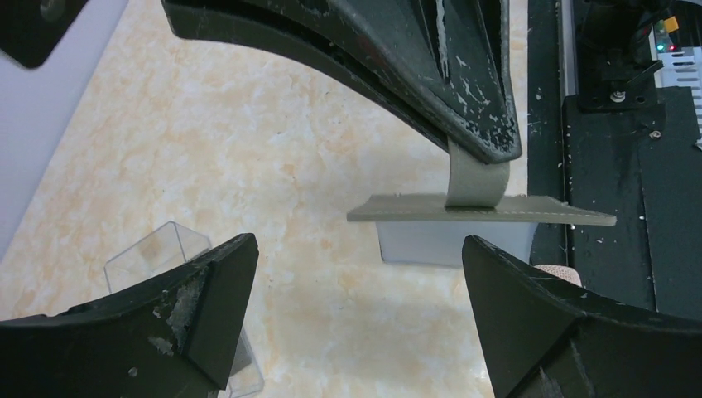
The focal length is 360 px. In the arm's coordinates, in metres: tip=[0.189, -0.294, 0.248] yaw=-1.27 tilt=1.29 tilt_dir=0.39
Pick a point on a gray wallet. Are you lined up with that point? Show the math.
Gray wallet: at (481, 209)
Going straight down, the gripper lands at: (423, 308)
Offset right in the image ≈ 0.050 m
Offset up in the image ≈ 0.011 m
Image right, in the arm's axes = (cos(yaw), sin(yaw)) = (cos(-1.27), sin(-1.27)) = (0.296, -0.955)
Image up, in the arm's axes = (-sin(yaw), cos(yaw)) = (0.955, 0.296)
Move = offset right × image right + offset up × image up = 0.050 × (0.296, -0.955) + 0.011 × (0.955, 0.296) = (0.025, -0.044) m
Target = tip + move = (0.189, -0.294) + (0.025, -0.044) = (0.214, -0.338) m
Length of the move = √(0.025² + (-0.044)²) = 0.051 m
Lined up (within 0.02 m)? 0.051 ≥ 0.02, so no
